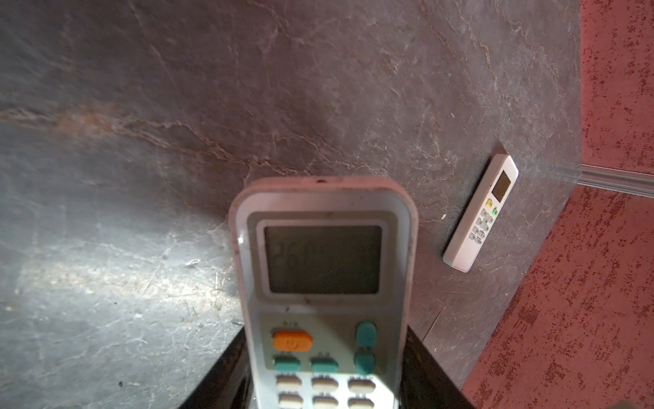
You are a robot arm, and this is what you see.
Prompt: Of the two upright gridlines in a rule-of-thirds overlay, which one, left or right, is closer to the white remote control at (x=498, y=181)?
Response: right

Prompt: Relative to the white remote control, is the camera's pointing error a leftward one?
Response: yes

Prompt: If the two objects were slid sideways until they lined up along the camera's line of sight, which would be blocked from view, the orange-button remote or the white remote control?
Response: the white remote control

